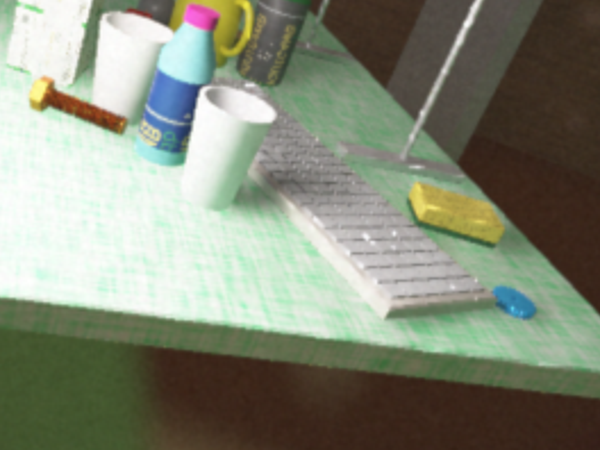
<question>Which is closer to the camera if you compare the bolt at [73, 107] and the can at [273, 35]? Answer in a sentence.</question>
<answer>Between the bolt at [73, 107] and the can at [273, 35], the lens is nearest to the bolt.</answer>
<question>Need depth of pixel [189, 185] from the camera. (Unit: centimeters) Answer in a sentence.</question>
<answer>The z-distance from the camera to pixel [189, 185] is 63.7 cm.</answer>
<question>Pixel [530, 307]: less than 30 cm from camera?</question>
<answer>no</answer>
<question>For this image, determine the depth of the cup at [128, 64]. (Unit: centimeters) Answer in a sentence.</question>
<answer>From the lens, the cup at [128, 64] is about 68.2 cm away.</answer>
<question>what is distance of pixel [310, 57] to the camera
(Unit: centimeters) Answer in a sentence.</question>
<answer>Pixel [310, 57] appears at a camera distance of 118.2 cm.</answer>
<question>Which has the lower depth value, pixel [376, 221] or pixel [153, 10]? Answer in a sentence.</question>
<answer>In the comparison between pixel [376, 221] and pixel [153, 10], the closer to the camera is pixel [376, 221].</answer>
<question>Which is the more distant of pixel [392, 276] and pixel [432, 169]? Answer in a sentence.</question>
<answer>Between pixel [392, 276] and pixel [432, 169], the more distant from the lens is pixel [432, 169].</answer>
